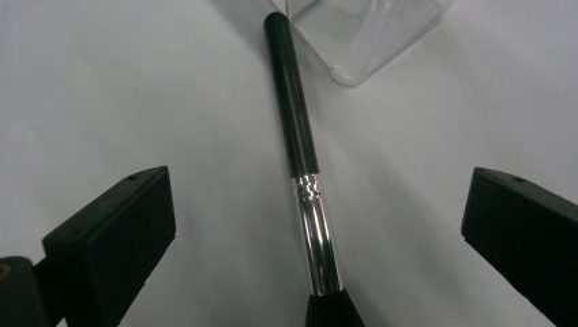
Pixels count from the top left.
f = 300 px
Prompt: Compute the depth of the point at x=360, y=72 in camera coordinates.
a) 5.3 inches
b) 24.4 inches
c) 2.5 inches
d) 11.4 inches
Response: a)

Prompt: For the log: distance between the brush at pixel x=306, y=179 and the point at x=536, y=97?
a) 7.7 inches
b) 4.3 inches
Response: b)

Prompt: What's the distance from my viewpoint to the point at x=536, y=97?
a) 5.1 inches
b) 3.1 inches
Response: a)

Prompt: Straight-line distance, the point at x=213, y=240 to the point at x=465, y=131?
a) 8.9 inches
b) 4.8 inches
Response: b)

Prompt: Tell which is farther away: the point at x=213, y=240 or the point at x=540, y=226.
a) the point at x=213, y=240
b) the point at x=540, y=226
Response: a)

